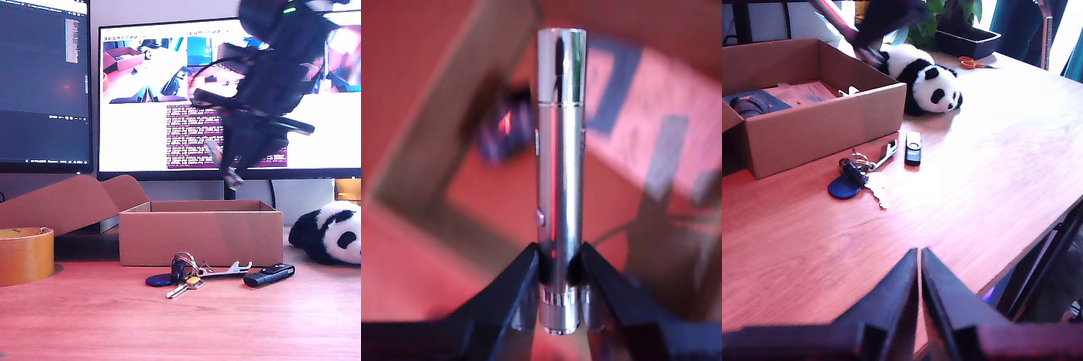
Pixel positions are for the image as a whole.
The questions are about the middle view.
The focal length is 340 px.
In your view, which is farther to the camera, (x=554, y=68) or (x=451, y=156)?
(x=451, y=156)

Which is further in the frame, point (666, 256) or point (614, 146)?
point (614, 146)

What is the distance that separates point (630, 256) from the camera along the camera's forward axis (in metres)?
0.238

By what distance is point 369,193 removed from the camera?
0.733 ft

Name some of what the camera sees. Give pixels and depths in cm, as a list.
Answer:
- silver laser pointer [560,173]: 11.1 cm

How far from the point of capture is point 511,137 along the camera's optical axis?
0.255 meters

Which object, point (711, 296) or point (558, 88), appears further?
point (711, 296)

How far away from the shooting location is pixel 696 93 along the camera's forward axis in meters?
0.258

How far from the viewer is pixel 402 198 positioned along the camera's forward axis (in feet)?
0.828

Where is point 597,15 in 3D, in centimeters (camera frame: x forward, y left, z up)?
(26.8, -4.4, 13.0)

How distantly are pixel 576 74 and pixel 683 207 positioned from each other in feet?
0.557

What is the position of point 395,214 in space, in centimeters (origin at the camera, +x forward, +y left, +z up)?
(23.5, 9.8, -2.3)

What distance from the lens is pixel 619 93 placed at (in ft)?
0.888

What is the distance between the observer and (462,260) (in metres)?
0.266

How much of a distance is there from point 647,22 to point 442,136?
0.173 meters

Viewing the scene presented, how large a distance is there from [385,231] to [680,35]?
0.901 feet

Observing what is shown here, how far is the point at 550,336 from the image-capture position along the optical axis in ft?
0.779

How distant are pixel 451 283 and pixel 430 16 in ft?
0.781
